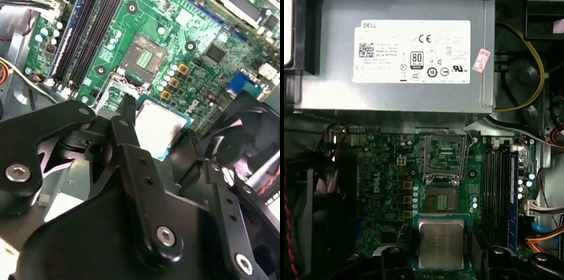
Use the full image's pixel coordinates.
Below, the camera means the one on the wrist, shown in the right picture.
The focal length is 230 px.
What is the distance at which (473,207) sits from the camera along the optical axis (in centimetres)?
28.8

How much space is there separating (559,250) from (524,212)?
52mm

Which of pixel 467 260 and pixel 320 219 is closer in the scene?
pixel 467 260

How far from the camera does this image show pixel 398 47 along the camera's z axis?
15.5cm

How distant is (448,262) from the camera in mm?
146

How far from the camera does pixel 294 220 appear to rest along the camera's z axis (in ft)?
0.501

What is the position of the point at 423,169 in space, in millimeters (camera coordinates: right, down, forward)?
(-1, 37, 293)

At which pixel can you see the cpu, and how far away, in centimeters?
[441,242], 14.7 centimeters

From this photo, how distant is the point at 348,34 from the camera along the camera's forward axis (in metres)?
0.156

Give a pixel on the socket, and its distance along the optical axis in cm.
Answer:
(442,199), 29.1 cm

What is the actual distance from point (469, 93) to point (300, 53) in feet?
0.364

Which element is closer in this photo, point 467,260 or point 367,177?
point 467,260

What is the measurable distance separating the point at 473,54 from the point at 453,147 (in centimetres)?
15.5

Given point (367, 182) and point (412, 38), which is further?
point (367, 182)

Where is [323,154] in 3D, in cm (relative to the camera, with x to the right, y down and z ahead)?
(-10.1, 1.4, 23.0)

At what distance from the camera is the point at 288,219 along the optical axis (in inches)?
5.86

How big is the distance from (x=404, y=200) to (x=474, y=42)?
0.201 m

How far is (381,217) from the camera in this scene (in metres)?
0.294

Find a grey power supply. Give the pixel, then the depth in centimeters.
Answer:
(399, 64), 15.5 centimeters

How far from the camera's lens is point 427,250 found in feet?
0.481
